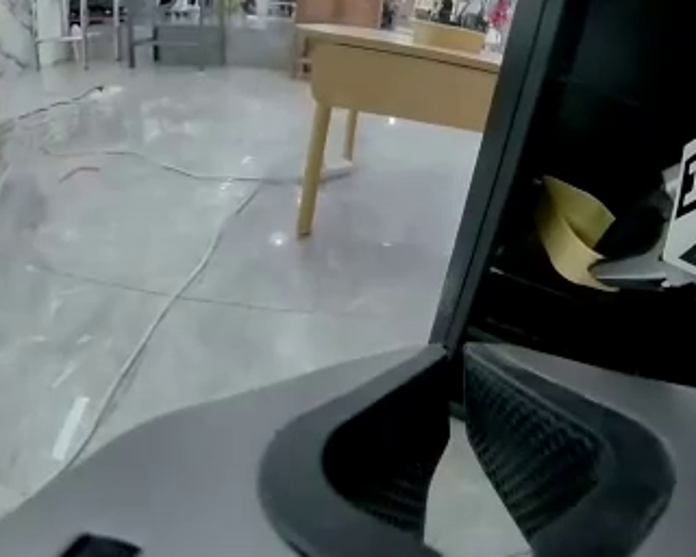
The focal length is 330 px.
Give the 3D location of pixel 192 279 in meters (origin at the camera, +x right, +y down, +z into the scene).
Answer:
(-0.309, 0.011, 0.683)

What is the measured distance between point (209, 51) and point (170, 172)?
6.374 ft

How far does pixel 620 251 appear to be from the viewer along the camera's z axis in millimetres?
242

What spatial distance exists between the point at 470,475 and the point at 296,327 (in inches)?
14.15

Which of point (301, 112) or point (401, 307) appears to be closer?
point (401, 307)

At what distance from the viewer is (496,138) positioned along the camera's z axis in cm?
21.2

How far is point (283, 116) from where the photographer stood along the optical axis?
145.5cm

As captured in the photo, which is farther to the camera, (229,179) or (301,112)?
(301,112)

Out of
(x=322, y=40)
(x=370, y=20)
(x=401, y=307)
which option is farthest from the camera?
(x=370, y=20)

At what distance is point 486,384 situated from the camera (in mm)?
96

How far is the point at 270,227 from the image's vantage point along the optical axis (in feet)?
2.692

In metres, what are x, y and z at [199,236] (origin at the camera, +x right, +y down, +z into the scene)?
(-0.346, -0.084, 0.781)

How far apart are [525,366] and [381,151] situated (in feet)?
4.081

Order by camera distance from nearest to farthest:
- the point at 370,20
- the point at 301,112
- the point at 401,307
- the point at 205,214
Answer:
the point at 401,307
the point at 205,214
the point at 301,112
the point at 370,20

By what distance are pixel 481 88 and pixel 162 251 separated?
73.3cm

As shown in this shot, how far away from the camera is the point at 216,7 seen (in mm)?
2057

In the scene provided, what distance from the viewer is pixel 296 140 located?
1.246 m

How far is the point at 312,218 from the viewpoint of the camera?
0.801 m

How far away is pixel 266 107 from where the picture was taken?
1.545 metres

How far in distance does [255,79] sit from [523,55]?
2.341 m

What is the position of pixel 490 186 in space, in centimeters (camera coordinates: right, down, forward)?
(11.1, -7.1, 23.7)

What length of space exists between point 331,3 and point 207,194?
1.722 metres

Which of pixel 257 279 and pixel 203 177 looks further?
pixel 203 177
